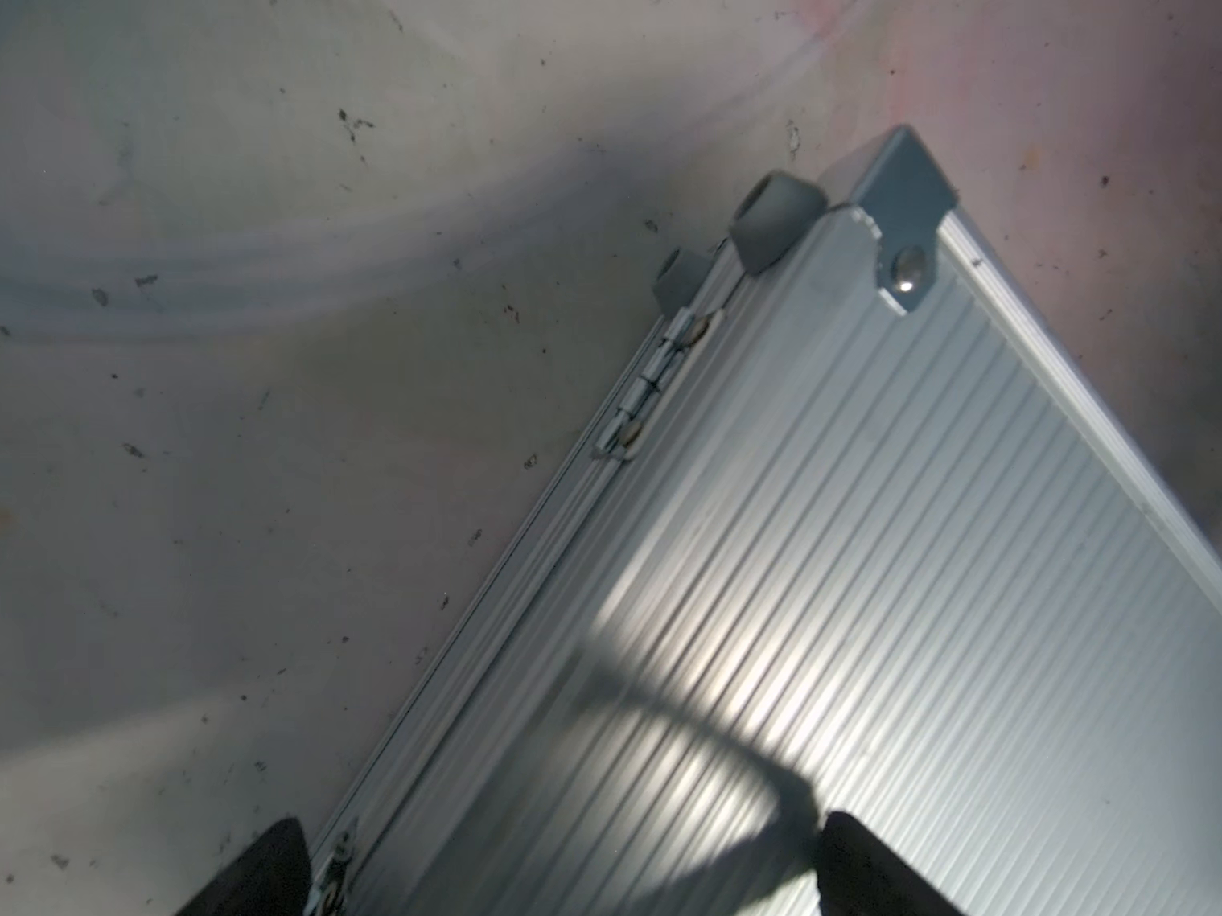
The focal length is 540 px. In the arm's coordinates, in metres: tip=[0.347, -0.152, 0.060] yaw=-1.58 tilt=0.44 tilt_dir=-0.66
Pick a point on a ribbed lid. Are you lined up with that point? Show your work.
Ribbed lid: pixel (893, 585)
Spot straight below the gripper: (567, 804)
Gap right in the image ≈ 0.054 m
Gap up in the image ≈ 0.037 m
Image right, in the arm's axes = (cos(yaw), sin(yaw)) = (cos(-1.58), sin(-1.58)) = (-0.009, -1.000)
Image up, in the arm's axes = (-sin(yaw), cos(yaw)) = (1.000, -0.009)
Move = gap right × image right + gap up × image up = 0.054 × (-0.009, -1.000) + 0.037 × (1.000, -0.009) = (0.037, -0.054) m
Target = tip + move = (0.347, -0.152) + (0.037, -0.054) = (0.384, -0.206) m
Length of the move = √(0.037² + (-0.054)²) = 0.065 m
Lined up (within 0.02 m)? 0.065 ≥ 0.02, so no
